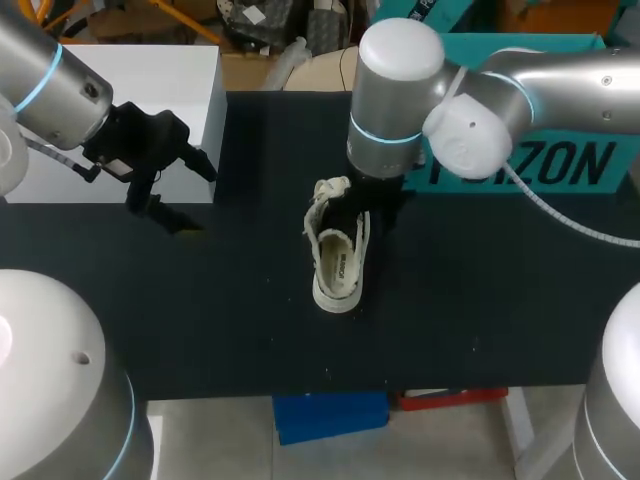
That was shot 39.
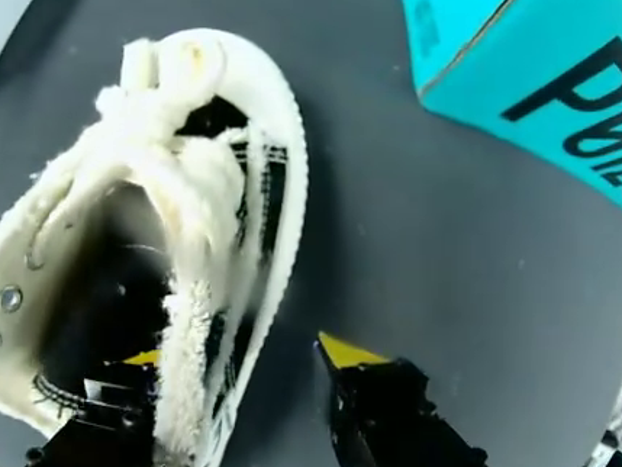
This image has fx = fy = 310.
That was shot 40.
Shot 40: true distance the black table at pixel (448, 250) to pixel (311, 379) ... 106 millimetres.
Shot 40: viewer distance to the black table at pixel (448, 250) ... 169 millimetres.
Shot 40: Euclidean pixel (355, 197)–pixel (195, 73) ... 105 millimetres.
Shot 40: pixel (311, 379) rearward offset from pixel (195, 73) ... 71 millimetres.
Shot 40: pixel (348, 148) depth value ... 165 millimetres.
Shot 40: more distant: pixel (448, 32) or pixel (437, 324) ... Pixel (437, 324).
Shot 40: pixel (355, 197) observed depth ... 163 millimetres.
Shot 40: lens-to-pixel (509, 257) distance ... 177 millimetres.
